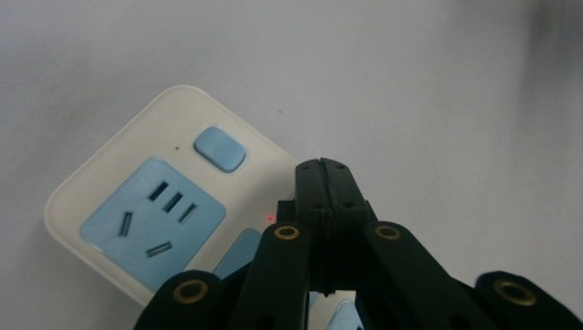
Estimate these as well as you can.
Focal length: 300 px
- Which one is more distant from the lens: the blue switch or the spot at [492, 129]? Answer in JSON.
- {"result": "spot at [492, 129]"}
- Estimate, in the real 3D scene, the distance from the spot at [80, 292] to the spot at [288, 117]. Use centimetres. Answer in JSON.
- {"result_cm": 11.6}
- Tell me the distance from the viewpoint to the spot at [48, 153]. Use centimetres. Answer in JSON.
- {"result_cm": 12.7}
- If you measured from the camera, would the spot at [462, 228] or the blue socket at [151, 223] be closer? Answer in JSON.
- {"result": "blue socket at [151, 223]"}
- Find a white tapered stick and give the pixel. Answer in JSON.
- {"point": null}
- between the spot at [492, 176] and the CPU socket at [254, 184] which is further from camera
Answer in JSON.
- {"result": null}
